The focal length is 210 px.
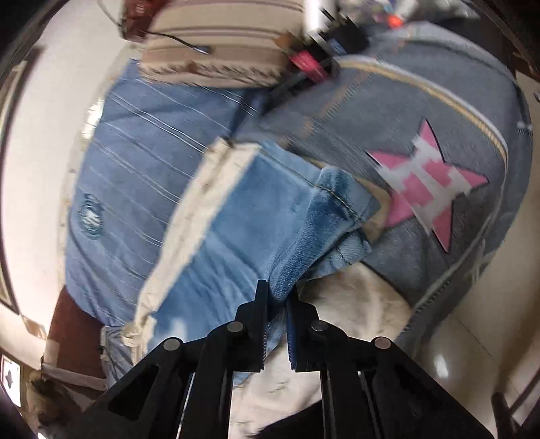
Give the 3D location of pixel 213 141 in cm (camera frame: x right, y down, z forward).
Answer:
(-14.8, -21.9, 46.9)

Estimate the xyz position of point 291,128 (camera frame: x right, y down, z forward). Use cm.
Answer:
(2.1, -11.6, 21.8)

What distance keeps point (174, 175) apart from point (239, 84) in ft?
0.963

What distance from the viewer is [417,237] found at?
0.116m

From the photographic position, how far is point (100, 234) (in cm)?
53.0

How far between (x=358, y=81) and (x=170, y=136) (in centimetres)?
46.1

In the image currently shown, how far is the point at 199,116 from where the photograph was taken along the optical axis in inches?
17.20

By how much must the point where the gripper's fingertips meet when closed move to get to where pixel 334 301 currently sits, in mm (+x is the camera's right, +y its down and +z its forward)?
(43, 14, 8)

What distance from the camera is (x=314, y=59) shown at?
24.0 centimetres

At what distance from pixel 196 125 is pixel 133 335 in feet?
2.403

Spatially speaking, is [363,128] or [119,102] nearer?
[363,128]

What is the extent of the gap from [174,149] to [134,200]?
0.200m

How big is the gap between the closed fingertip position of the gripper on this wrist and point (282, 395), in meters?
0.104

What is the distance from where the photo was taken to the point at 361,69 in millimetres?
176

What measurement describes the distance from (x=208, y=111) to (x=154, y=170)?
0.216 m

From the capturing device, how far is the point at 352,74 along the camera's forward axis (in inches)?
7.29

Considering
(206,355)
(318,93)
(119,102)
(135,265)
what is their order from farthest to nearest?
(135,265), (119,102), (318,93), (206,355)

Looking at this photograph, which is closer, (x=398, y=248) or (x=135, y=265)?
(x=398, y=248)

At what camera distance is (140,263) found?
1.923 ft

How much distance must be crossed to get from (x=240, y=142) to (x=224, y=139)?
0.086 m

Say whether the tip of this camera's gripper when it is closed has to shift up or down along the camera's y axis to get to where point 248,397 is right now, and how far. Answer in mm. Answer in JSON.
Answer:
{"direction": "down", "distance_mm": 126}

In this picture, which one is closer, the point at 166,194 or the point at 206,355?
the point at 206,355

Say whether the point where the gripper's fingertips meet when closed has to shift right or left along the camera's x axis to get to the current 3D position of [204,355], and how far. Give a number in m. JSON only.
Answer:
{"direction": "left", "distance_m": 0.025}

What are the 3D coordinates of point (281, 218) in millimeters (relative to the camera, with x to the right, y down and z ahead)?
(8, -9, 174)

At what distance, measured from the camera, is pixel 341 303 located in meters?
0.134

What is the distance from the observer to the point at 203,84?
32.6 cm

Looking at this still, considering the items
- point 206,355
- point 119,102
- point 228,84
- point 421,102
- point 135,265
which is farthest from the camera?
point 135,265
